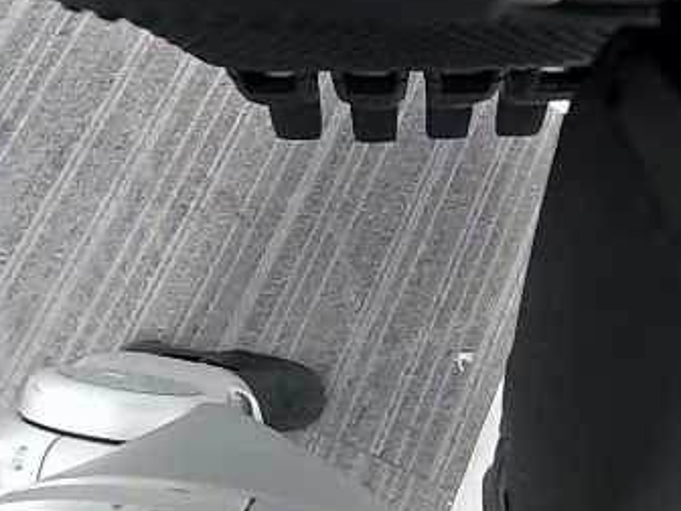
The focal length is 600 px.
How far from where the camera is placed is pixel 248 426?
0.553ft

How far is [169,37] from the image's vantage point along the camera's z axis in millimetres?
72

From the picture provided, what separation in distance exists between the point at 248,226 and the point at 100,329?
0.166 metres

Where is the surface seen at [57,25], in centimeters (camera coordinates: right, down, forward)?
(-27.4, -22.6, 61.8)

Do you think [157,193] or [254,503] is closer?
[254,503]

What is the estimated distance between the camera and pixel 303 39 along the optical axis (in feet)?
0.234

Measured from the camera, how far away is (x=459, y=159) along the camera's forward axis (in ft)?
2.114

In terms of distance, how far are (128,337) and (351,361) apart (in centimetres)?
21.3

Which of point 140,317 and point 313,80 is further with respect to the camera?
point 140,317

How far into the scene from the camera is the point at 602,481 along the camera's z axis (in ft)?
0.195

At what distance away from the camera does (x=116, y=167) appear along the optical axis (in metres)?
0.608

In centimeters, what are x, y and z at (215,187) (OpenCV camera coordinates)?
(-12.2, -6.8, 61.6)

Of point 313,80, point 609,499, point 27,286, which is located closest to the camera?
point 609,499

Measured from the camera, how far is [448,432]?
615 millimetres

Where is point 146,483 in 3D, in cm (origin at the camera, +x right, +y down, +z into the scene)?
(-2.8, 3.4, 9.4)

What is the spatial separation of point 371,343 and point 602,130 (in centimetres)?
57.2

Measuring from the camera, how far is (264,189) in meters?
0.621

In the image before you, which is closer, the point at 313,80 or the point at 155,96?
the point at 313,80

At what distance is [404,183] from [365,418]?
0.804 feet

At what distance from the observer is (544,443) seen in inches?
2.63

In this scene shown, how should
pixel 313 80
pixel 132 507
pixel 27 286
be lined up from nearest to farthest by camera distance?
1. pixel 132 507
2. pixel 313 80
3. pixel 27 286

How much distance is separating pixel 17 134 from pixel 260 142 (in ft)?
0.735
